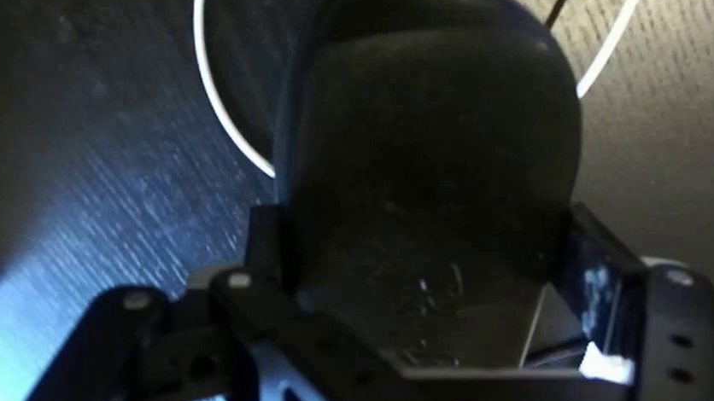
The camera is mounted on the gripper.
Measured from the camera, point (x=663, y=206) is 25.6 cm away.
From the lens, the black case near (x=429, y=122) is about 14.7 cm away.
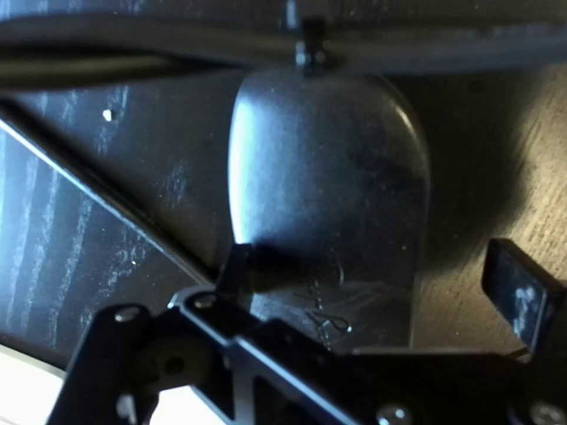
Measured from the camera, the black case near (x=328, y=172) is 14.5 cm away.
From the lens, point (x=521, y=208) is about 18.3 cm away.
